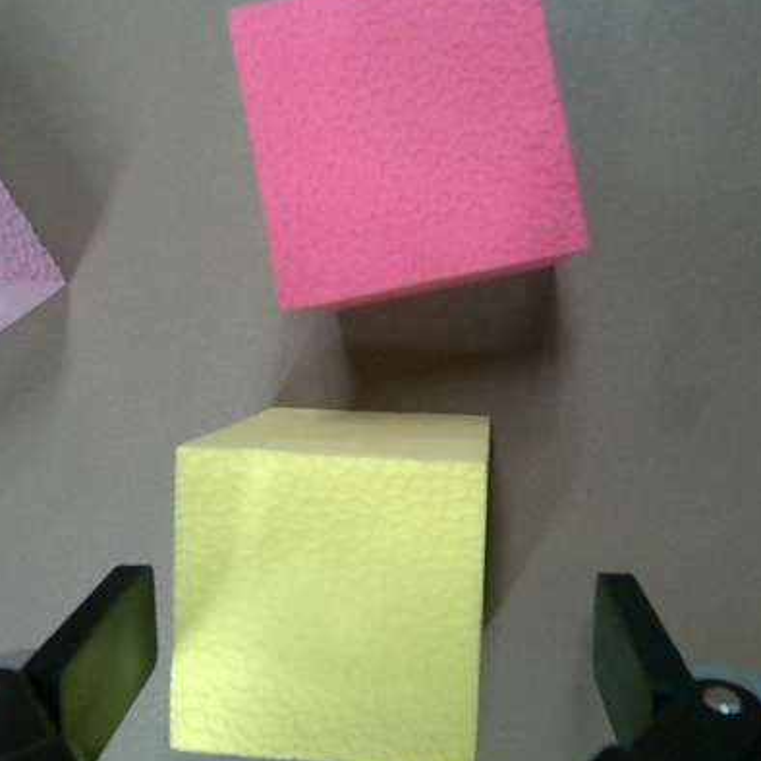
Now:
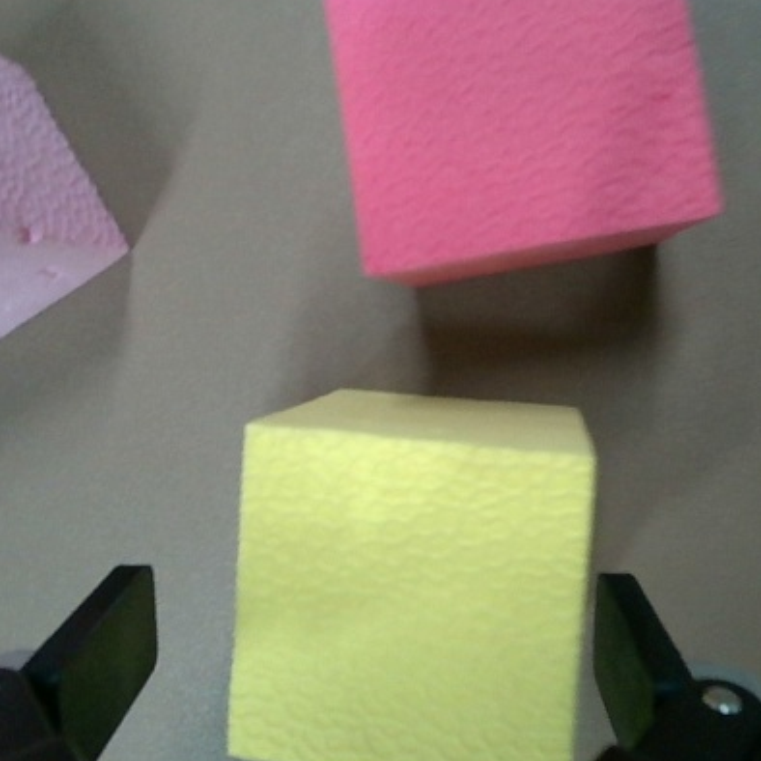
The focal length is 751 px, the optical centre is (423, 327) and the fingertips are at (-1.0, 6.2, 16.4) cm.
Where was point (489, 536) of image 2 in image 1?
[397, 538]
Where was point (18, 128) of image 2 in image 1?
out of view
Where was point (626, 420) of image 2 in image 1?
[533, 426]
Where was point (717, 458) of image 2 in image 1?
[615, 457]
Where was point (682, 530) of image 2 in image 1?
[586, 523]
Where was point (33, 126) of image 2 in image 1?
out of view
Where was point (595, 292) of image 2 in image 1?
[501, 310]
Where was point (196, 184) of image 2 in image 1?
[128, 219]
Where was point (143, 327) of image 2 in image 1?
[82, 355]
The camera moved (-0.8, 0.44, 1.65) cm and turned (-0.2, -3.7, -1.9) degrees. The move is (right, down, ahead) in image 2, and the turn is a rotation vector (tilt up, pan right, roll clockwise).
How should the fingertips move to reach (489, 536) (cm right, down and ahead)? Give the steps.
Same point in image 1: (397, 538)
Lens distortion: small
With the camera's turn undone = (397, 538) rotated by (0.2, 3.7, 1.9) degrees = (439, 535)
Parallax in x = 439 - 489 = -50 px
Pixels from centre = 439 - 423 = 16 px
Depth = (focal length * move right - pixels from centre * move ahead) / parallax = (751 * (-0.8) - 16 * 1.65) / (-50) = (-600.8 - 26.4) / (-50) = -627.2 / (-50) = 12.5 cm
Right of the camera = (x - centre x) * depth / focal length = (489 - 423) * 12.5 / 751 = 1.1 cm
Down from the camera = (y - centre y) * depth / focal length = (536 - 327) * 12.5 / 751 = 3.5 cm
From the fingertips = (right, down, depth) - fingertips = (1.1, 3.5, 12.5) - (-1.0, 6.2, 16.4) = (2.1, -2.7, -3.9) cm
If I closed now, would that point be between the fingertips? no
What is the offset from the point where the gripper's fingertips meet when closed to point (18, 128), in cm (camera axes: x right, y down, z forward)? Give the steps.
Same point in image 1: out of view, so can't triangulate
Depth: about 18.2 cm
Right of the camera = (x - centre x) * depth / focal length = (18 - 423) * 18.2 / 751 = -9.8 cm
Down from the camera = (y - centre y) * depth / focal length = (128 - 327) * 18.2 / 751 = -4.8 cm
From the fingertips = (right, down, depth) - fingertips = (-9.8, -4.8, 18.2) - (-1.0, 6.2, 16.4) = (-8.8, -11.0, 1.8) cm
If I closed now, would that point be between the fingertips? no
